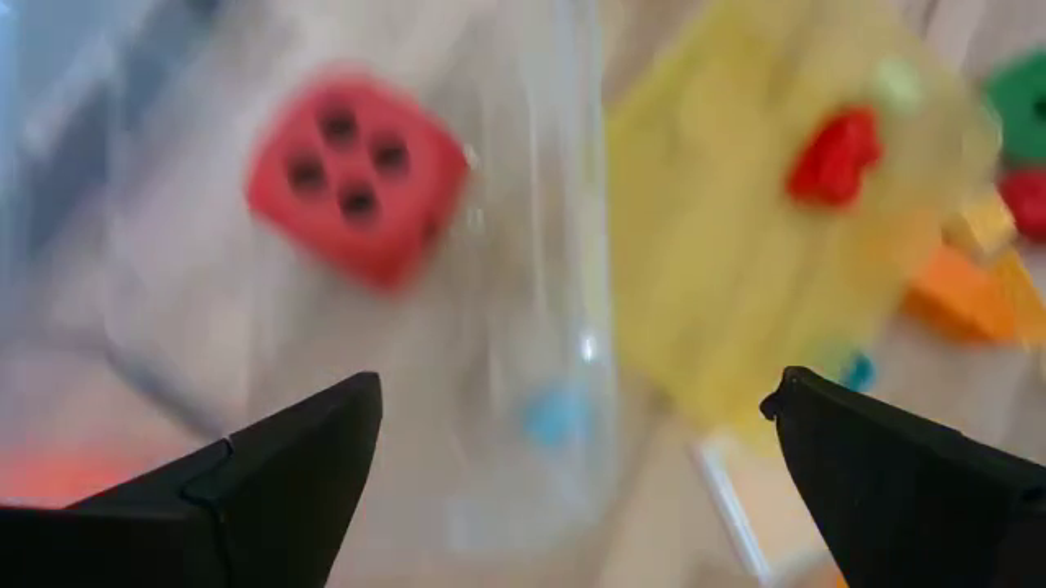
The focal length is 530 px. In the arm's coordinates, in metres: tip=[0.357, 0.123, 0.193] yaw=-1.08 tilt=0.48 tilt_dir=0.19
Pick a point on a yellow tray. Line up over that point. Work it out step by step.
Yellow tray: at (760, 278)
Spot straight below the gripper: (492, 370)
Error right in the image ≈ 0.166 m
Error up in the image ≈ 0.055 m
Image right, in the arm's axes = (cos(yaw), sin(yaw)) = (cos(-1.08), sin(-1.08)) = (0.471, -0.882)
Image up, in the arm's axes = (-sin(yaw), cos(yaw)) = (0.882, 0.471)
Move = error right * image right + error up * image up = 0.166 * (0.471, -0.882) + 0.055 * (0.882, 0.471) = (0.127, -0.121) m
New position = tip + move = (0.357, 0.123) + (0.127, -0.121) = (0.484, 0.002) m
Length of the move = sqrt(0.127^2 + (-0.121)^2) = 0.175 m
Lined up to begin with (within 0.02 m)? 0.175 >= 0.02, so no
